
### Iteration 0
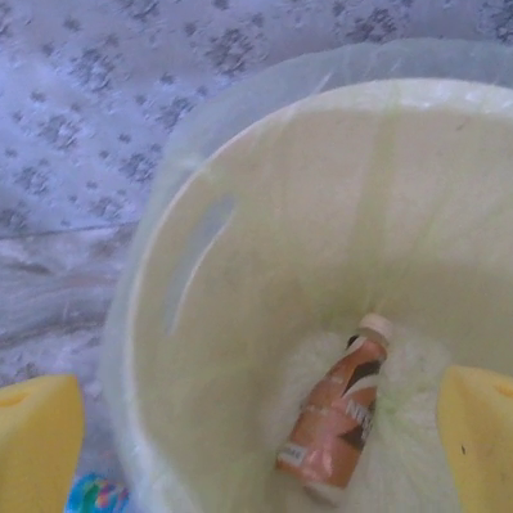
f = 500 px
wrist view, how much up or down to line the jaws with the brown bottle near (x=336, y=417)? down 251 millimeters
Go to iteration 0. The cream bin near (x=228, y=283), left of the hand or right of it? left

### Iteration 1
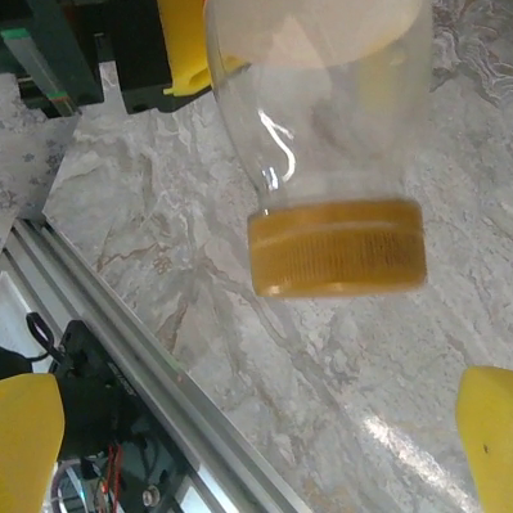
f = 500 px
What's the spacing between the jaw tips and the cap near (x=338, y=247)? 32 millimeters
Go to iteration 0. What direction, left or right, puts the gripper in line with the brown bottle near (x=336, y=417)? right
